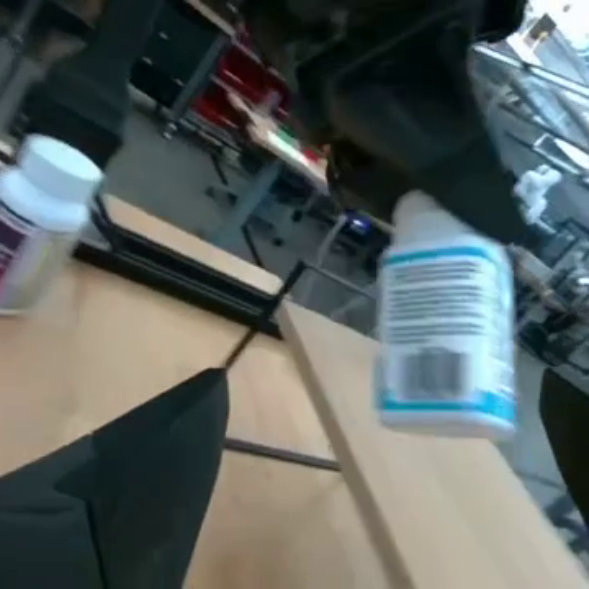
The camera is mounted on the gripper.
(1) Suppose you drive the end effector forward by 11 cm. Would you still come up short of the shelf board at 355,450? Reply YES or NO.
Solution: YES.
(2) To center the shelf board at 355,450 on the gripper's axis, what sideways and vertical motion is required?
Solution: Right: 0.2 cm and down: 12.3 cm.
